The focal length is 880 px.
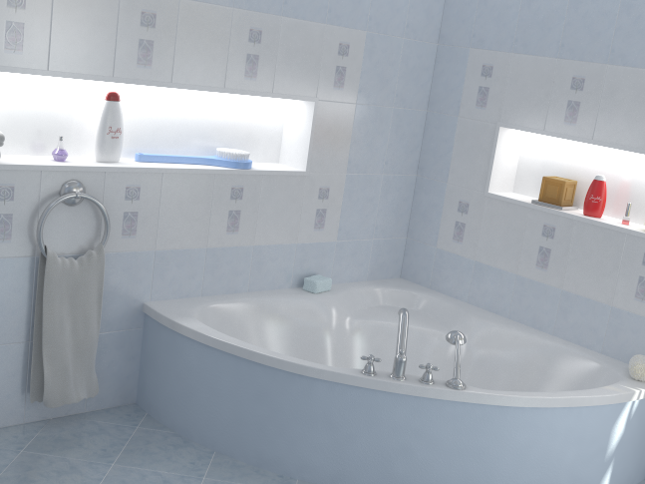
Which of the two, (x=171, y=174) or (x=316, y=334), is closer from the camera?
(x=171, y=174)

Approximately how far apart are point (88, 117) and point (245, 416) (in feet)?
4.33

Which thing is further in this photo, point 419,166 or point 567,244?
point 419,166

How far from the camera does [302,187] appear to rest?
407 centimetres

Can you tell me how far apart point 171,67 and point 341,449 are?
1600 mm

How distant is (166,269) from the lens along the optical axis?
369 cm

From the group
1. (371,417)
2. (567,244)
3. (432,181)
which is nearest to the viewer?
(371,417)

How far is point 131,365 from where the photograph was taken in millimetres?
3689

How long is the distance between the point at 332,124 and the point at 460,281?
1.02 metres

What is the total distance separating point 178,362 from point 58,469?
0.61 m

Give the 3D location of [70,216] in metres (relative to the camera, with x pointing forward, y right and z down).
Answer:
(3.34, -0.95, -0.10)

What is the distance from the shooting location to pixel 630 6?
3659 mm

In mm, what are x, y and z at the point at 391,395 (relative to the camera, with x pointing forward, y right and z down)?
(3152, 247, 550)

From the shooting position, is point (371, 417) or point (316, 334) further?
point (316, 334)

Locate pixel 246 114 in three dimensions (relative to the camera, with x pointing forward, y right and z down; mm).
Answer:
(4004, -341, -574)

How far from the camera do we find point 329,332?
4045 mm

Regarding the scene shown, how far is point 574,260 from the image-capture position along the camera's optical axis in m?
3.90

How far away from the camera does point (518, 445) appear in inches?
127

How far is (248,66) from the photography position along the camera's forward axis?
371 cm

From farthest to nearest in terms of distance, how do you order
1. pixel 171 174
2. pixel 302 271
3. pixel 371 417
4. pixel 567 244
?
pixel 302 271
pixel 567 244
pixel 171 174
pixel 371 417

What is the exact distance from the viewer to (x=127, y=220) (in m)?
3.51

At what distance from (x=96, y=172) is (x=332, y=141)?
1.19 metres

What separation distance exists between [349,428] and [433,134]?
72.2 inches
